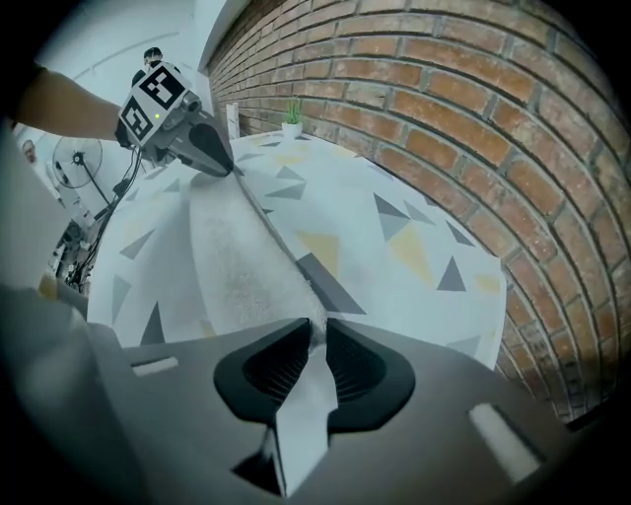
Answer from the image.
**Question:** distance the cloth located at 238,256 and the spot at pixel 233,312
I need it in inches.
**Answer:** Approximately 2.1 inches.

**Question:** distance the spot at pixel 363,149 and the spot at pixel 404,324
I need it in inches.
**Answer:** Approximately 14.8 inches.

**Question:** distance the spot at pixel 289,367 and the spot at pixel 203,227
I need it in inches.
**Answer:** Approximately 6.7 inches.

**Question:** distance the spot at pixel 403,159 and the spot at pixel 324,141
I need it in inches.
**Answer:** Approximately 9.6 inches.

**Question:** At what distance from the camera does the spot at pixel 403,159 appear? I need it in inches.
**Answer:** Depth: 10.2 inches.

